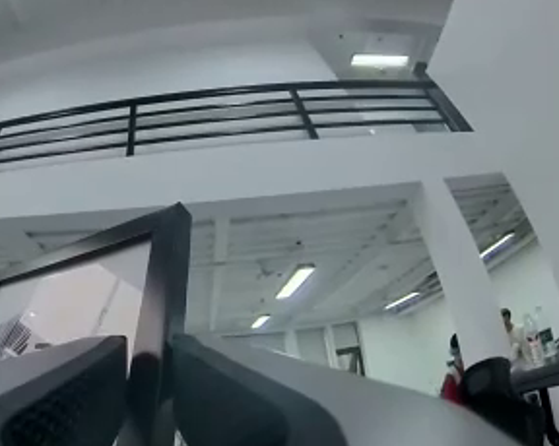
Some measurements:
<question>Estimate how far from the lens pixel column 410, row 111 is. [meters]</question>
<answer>It's 3.016 meters away.</answer>
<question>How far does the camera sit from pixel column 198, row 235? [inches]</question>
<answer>Maybe 107.7 inches.</answer>
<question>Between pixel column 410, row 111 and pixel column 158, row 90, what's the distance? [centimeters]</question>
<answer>About 259.9 centimeters apart.</answer>
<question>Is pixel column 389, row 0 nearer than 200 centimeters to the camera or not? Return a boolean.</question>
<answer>false</answer>
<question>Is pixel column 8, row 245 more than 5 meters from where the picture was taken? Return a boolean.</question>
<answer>false</answer>
